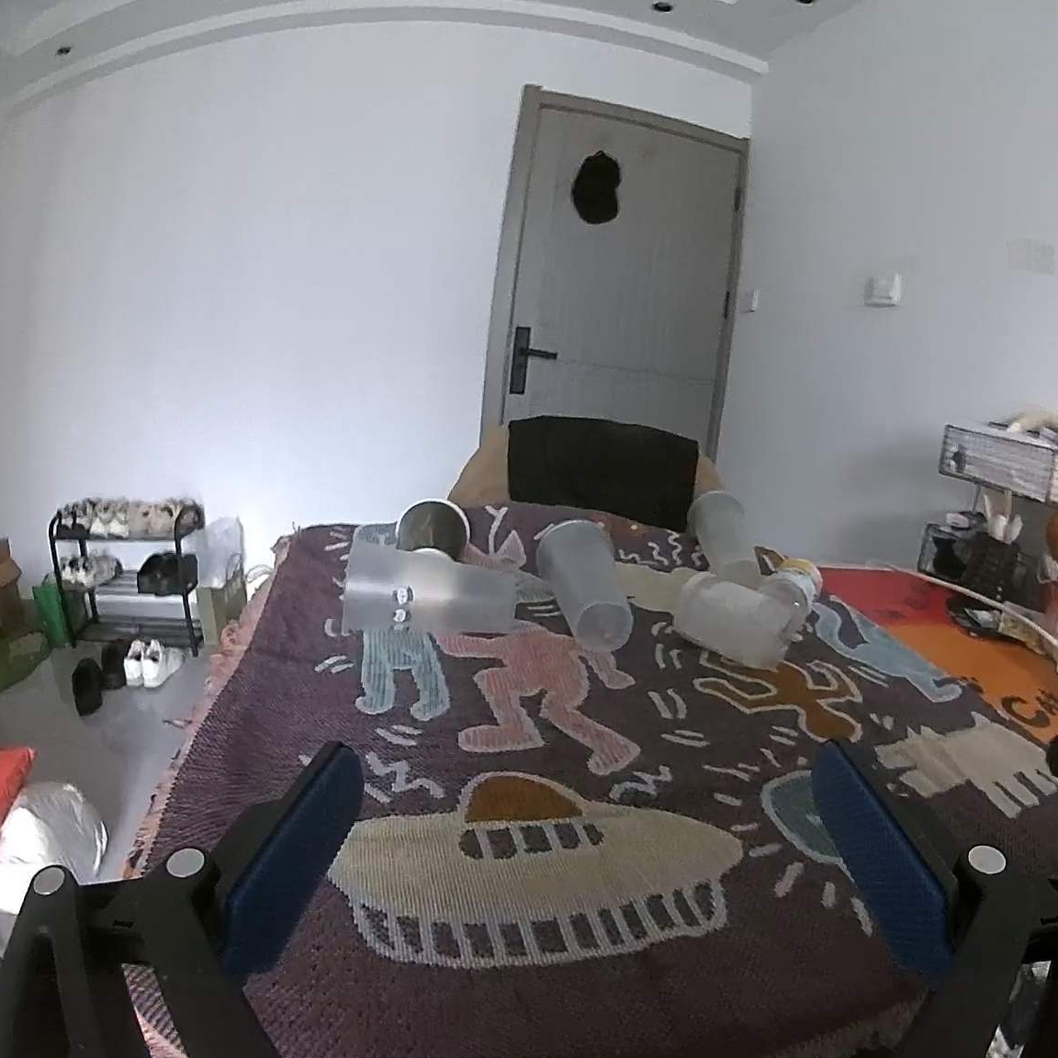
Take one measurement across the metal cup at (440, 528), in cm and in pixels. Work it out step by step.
Physical size ≈ 7.9 cm
Endpoints: (400, 520), (468, 534)
Apparent size = sqrt((468 - 400)^2 + (534 - 520)^2) = 69 px
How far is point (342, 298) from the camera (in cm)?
159.3
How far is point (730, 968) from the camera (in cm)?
21.7
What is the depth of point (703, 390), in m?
2.02
